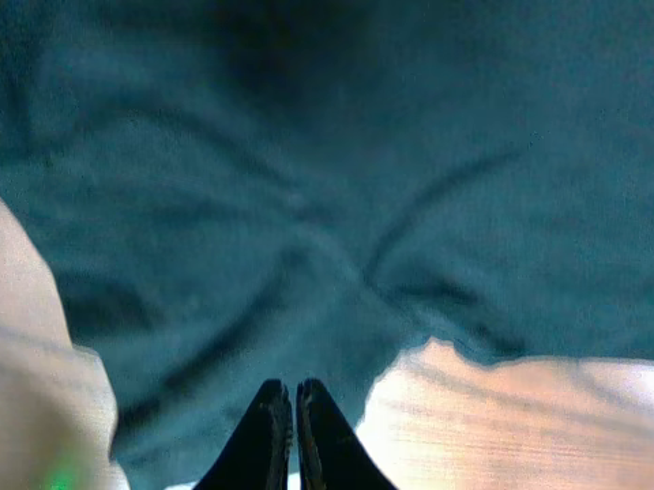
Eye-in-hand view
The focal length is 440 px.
Is pixel (258, 305) at a shallower depth than pixel (151, 138)? Write 1 for yes and 0 for no. 0
Is pixel (40, 245) at a shallower depth than pixel (327, 376)? Write 1 for yes and 0 for no. 1
Say the depth of pixel (357, 428). 0.212 m from the camera.
Could you work out the distance between pixel (357, 428) and pixel (323, 345)? Best guess: 0.051 m.
Distance from camera to pixel (323, 345): does it exceed 0.32 m? Write 1 for yes and 0 for no. 0
Find the depth of pixel (497, 300). 0.197 m or so.
